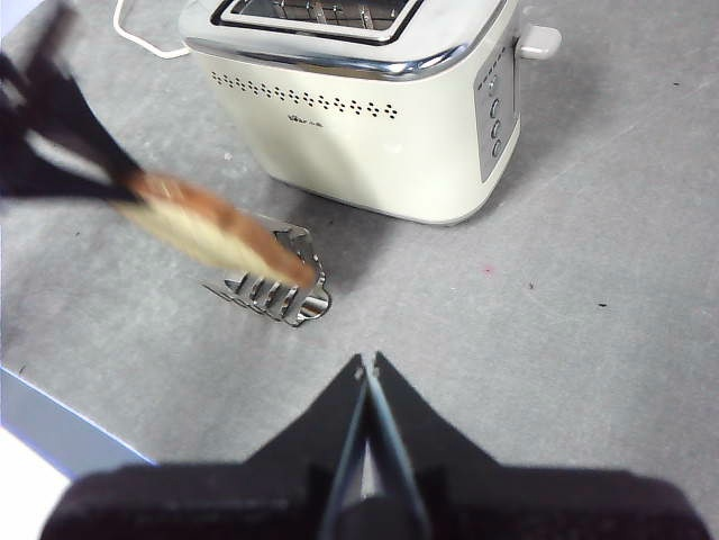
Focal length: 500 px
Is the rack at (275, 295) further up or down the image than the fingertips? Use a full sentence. In the image, the rack at (275, 295) appears further up.
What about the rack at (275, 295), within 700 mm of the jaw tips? Yep.
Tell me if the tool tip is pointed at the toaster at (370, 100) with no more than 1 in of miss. Nope.
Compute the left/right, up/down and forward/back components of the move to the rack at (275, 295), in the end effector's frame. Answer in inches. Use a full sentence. Using the gripper's own axes, the move from the fingertips to the rack at (275, 295) is 3.4 in to the left, 4.8 in down and 12.9 in forward.
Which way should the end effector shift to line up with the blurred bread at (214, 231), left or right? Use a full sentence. For alignment with the blurred bread at (214, 231), the direction of travel is left.
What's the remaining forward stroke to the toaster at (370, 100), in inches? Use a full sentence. Along the gripper's pointing direction, the toaster at (370, 100) lies ahead of the fingertips by 10.0 in.
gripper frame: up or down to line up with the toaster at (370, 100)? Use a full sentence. In the gripper's own frame, the vertical direction toward the toaster at (370, 100) is up.
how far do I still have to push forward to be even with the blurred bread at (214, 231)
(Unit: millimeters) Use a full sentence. Measured along the approach axis, the fingertips are short of the blurred bread at (214, 231) by 206 mm.
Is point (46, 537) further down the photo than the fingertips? Yep.
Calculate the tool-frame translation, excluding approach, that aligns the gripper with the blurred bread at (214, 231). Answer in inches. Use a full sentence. The alignment correction needed for the blurred bread at (214, 231) in the end effector's frame is 3.9 in to the left and 0.9 in down.
